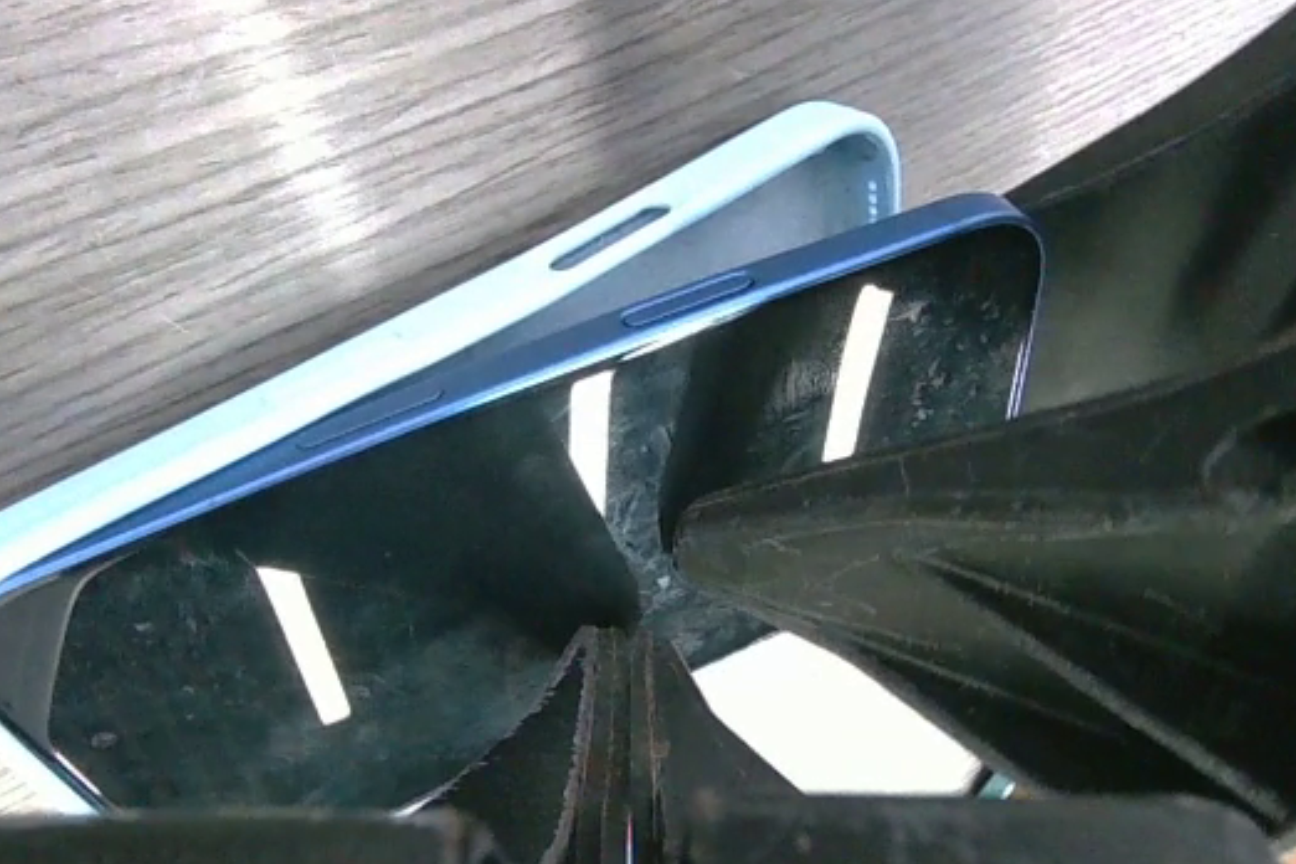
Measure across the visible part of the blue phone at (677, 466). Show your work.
Real span ~ 15.0 cm
Opposite edges: (45, 758), (1037, 301)
Span in the image = sqrt((1037 - 45)**2 + (758 - 301)**2) = 1092 px
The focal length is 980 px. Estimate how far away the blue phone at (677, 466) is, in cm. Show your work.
Distance = focal length * real span / span in the image = 980 * 15.0 / 1092 = 13.5 cm
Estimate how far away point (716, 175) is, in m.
0.143
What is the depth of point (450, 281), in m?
0.132
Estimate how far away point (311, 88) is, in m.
0.110
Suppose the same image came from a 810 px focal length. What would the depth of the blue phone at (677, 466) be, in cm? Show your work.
Distance = focal length * real span / span in the image = 810 * 15.0 / 1092 = 11.1 cm
